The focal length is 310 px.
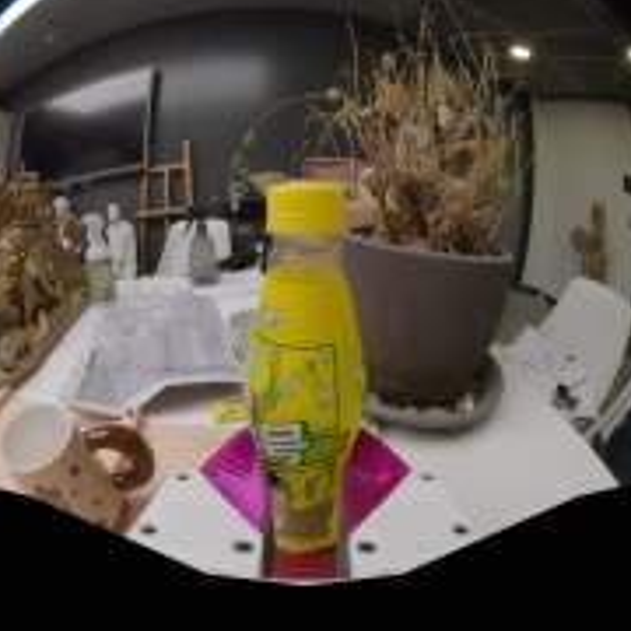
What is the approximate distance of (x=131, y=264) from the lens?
6.460 feet

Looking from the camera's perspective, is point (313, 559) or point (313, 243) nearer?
point (313, 243)

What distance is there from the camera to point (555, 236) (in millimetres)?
2712

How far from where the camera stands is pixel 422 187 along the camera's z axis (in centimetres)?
30.7

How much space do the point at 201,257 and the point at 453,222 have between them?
2.053ft

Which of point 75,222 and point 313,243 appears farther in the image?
point 75,222

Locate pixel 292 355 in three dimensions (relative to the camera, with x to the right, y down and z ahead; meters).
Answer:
(-0.008, 0.013, 0.101)

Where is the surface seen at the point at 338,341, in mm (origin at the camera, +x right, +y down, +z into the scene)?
(8, 9, 104)

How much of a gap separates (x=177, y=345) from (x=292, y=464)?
1.363 feet

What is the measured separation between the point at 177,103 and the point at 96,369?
2.32m

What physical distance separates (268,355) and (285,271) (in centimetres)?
2.9

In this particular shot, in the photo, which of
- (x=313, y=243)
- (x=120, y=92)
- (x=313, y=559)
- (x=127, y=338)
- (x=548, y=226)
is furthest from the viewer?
(x=548, y=226)

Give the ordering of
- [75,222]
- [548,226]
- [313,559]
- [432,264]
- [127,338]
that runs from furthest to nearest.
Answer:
[548,226] → [75,222] → [127,338] → [432,264] → [313,559]

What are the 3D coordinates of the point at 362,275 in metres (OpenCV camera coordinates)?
(0.050, -0.043, 0.322)

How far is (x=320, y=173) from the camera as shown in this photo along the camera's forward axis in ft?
2.47

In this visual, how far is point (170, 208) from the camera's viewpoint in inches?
79.50

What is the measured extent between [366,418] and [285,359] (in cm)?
26.4

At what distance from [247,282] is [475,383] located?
62.0 centimetres

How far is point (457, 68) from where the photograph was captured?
2123mm

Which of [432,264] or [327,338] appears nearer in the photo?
[327,338]

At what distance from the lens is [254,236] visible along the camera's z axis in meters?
1.87

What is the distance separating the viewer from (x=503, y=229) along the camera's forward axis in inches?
117.96

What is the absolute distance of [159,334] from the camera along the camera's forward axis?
19.58 inches
